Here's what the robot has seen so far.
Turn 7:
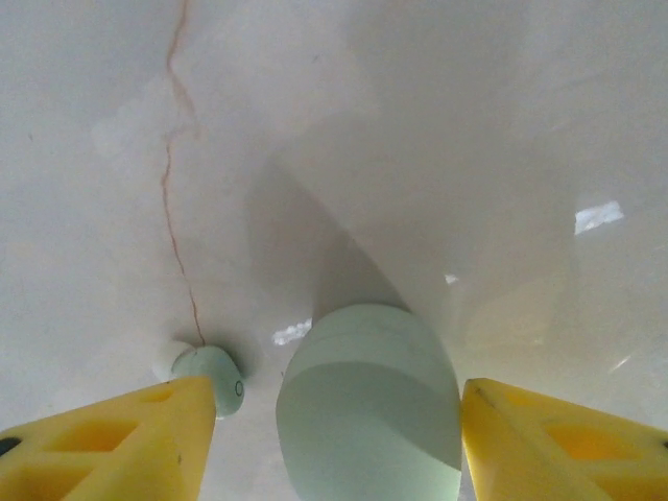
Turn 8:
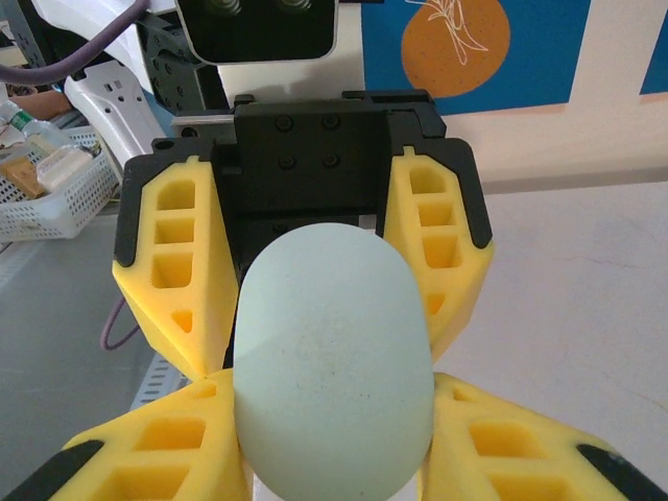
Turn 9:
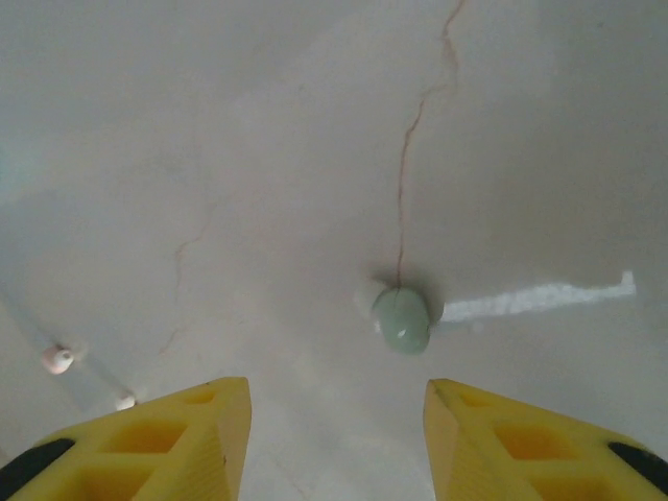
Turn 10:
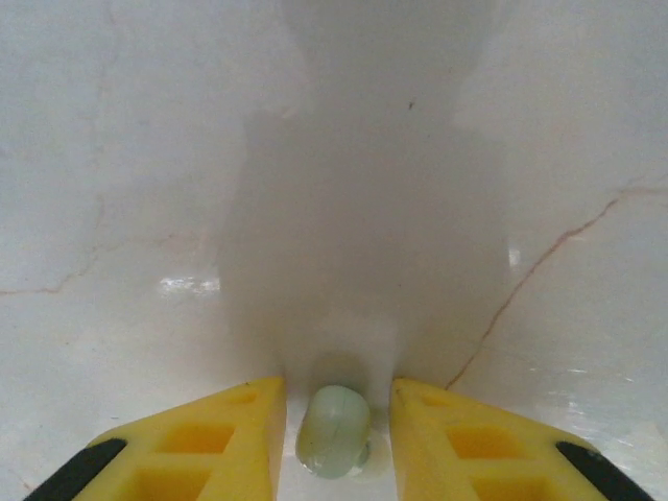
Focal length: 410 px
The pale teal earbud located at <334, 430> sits 3.3 inches from the camera.
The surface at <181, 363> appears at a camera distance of 3.7 inches.
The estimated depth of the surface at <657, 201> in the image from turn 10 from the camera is 2.6 inches.
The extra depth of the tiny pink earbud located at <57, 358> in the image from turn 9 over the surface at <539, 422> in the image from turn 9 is 9.0 inches.
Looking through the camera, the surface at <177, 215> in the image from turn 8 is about 4.5 inches away.
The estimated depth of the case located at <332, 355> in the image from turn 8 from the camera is 3.1 inches.
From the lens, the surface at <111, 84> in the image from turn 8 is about 15.9 inches away.
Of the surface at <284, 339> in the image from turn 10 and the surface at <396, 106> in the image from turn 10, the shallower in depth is the surface at <396, 106> in the image from turn 10.
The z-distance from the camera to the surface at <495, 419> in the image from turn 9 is 2.8 inches.
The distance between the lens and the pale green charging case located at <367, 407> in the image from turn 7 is 2.8 inches.
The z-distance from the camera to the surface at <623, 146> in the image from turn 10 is 2.4 inches.
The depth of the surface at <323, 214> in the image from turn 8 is 6.4 inches.
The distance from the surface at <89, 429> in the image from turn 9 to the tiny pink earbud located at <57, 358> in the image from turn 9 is 11.3 inches.
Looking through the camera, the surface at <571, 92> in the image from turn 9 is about 3.4 inches away.
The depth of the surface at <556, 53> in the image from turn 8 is 24.5 inches.
